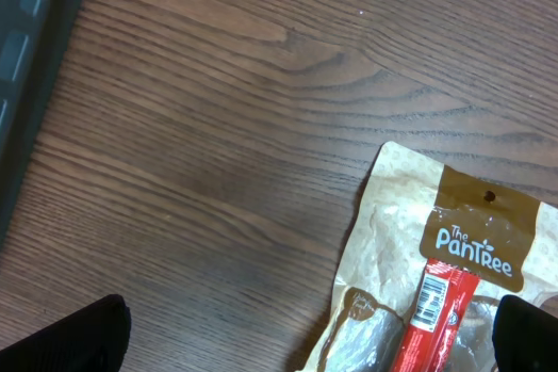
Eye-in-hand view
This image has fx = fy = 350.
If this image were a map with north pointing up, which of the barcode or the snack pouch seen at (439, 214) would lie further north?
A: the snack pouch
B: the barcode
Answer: A: the snack pouch
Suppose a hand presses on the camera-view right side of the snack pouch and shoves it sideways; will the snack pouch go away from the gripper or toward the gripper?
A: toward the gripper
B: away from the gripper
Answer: A: toward the gripper
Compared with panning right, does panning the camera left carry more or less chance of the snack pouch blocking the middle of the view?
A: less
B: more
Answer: A: less
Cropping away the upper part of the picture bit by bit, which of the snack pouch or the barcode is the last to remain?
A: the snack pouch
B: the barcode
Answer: B: the barcode
